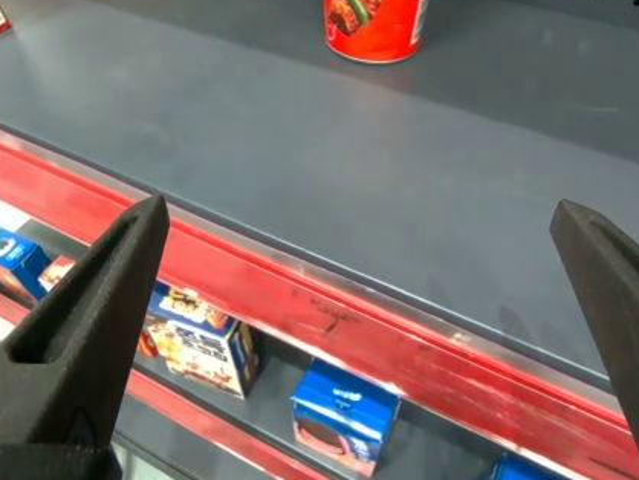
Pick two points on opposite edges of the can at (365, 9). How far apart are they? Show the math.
Real size ≈ 6.3 cm
Edges: (324, 9), (425, 9)
Apparent size = 425 − 324 = 101 px
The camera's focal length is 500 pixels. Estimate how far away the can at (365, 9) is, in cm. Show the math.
Depth = focal length × real size ÷ apparent size = 500 × 6.3 ÷ 101 = 31.2 cm
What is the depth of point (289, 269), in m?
0.232
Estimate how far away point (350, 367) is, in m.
0.247
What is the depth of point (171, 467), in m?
0.799
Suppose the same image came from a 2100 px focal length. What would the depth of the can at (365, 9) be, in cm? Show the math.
Depth = focal length × real size ÷ apparent size = 2100 × 6.3 ÷ 101 = 131.0 cm
